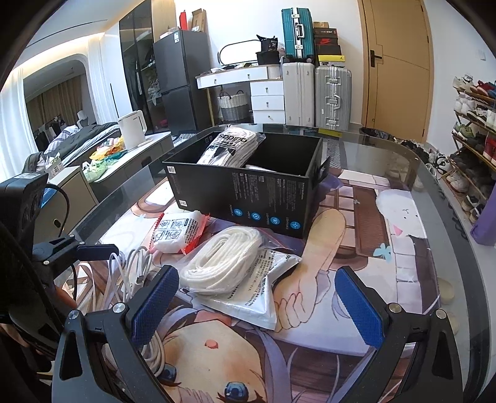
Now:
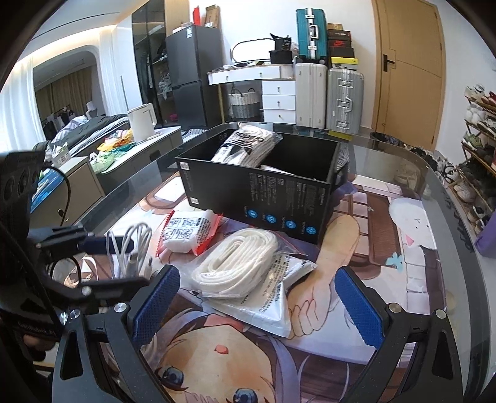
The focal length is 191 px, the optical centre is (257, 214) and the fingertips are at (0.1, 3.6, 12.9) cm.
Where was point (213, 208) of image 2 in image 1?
[200, 209]
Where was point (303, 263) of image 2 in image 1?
[287, 257]
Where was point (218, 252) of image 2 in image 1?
[205, 250]
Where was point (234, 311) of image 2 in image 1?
[221, 306]
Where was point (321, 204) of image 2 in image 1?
[302, 198]
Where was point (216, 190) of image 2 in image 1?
[202, 191]
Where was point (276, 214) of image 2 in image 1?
[260, 211]
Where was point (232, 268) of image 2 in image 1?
[217, 264]
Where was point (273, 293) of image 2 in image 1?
[259, 287]
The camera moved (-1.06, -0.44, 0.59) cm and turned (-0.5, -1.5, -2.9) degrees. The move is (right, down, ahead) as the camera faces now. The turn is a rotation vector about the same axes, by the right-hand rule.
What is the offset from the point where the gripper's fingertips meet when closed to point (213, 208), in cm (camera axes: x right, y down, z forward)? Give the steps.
Same point in image 1: (200, 209)
Lens distortion: small
With the camera's turn undone = (200, 209) rotated by (0.5, 1.5, 2.9) degrees = (206, 205)
Shift in x = 206 - 213 = -7 px, too small to triangulate
Estimated depth ≈ 23.0 cm
Right of the camera = (x - centre x) × depth / focal length = (213 - 257) × 23.0 / 191 = -5.3 cm
Down from the camera = (y - centre y) × depth / focal length = (208 - 214) × 23.0 / 191 = -0.7 cm
From the fingertips = (right, down, depth) - fingertips = (-5.3, -0.7, 23.0) - (0.1, 3.6, 12.9) = (-5.4, -4.3, 10.1) cm
Is that point where the fingertips would close? no
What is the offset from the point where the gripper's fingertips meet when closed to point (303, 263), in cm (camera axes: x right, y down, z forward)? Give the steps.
Same point in image 1: (287, 257)
Lens distortion: too large to triangulate
Estimated depth ≈ 15.6 cm
Right of the camera ≈ 3.9 cm
Down from the camera ≈ 4.2 cm
From the fingertips = (right, down, depth) - fingertips = (3.9, 4.2, 15.6) - (0.1, 3.6, 12.9) = (3.8, 0.6, 2.7) cm
Is that point where the fingertips would close? no
